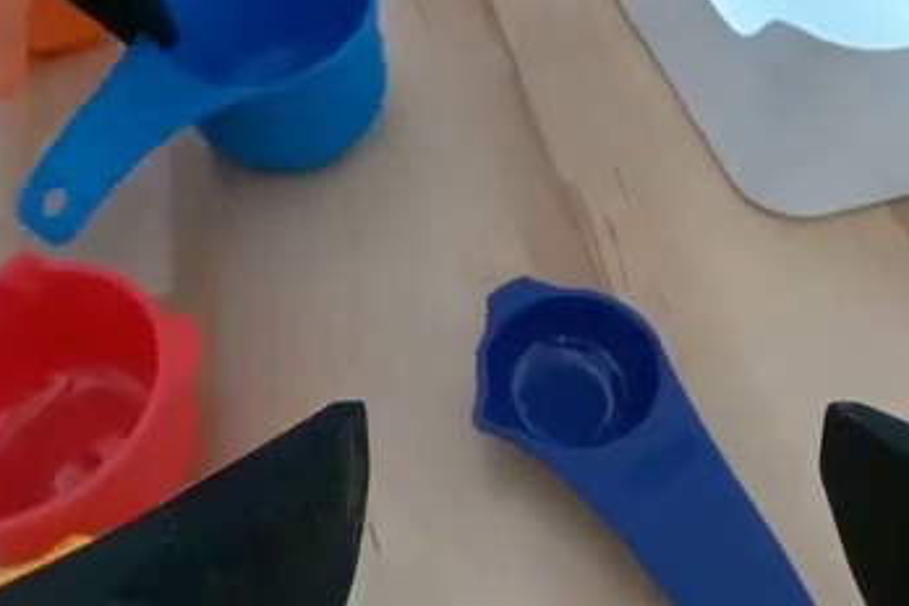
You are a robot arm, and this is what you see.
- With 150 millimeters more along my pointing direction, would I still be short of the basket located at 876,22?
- Yep.
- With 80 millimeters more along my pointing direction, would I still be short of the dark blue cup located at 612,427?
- Yep.
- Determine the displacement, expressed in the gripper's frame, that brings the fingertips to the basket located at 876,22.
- 14.3 centimeters right, then 3.4 centimeters up, then 29.8 centimeters forward.
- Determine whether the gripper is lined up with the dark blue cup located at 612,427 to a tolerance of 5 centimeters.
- Nope.
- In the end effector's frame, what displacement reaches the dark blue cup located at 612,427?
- 1.3 centimeters right, then 6.8 centimeters down, then 11.9 centimeters forward.
